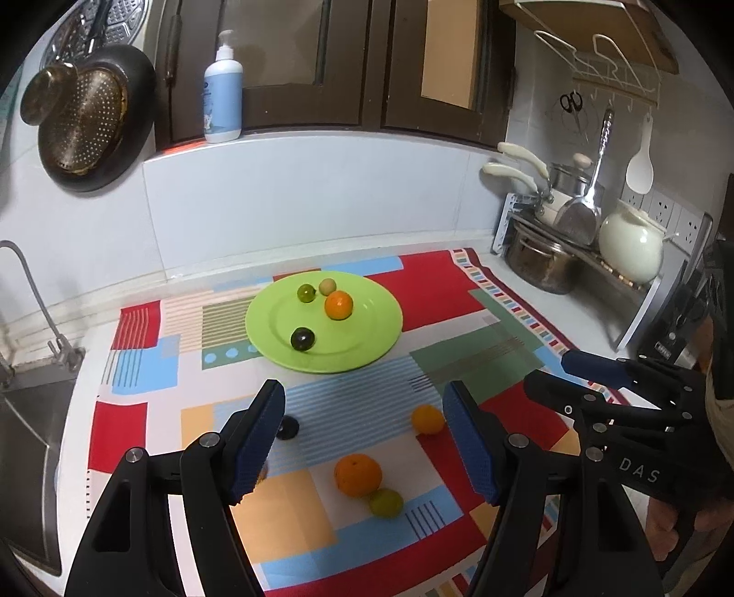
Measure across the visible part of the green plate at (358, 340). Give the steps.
Actual span: about 21.5 cm
Edge pixels: (245, 321), (402, 321)
Span in the image = 402 - 245 = 157 px
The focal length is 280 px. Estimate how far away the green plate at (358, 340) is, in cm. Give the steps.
Distance = focal length * actual span / span in the image = 280 * 21.5 / 157 = 38.3 cm
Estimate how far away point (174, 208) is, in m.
0.334
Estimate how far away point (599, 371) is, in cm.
13.6
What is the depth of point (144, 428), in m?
0.228
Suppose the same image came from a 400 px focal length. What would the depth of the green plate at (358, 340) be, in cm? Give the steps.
Distance = focal length * actual span / span in the image = 400 * 21.5 / 157 = 54.8 cm
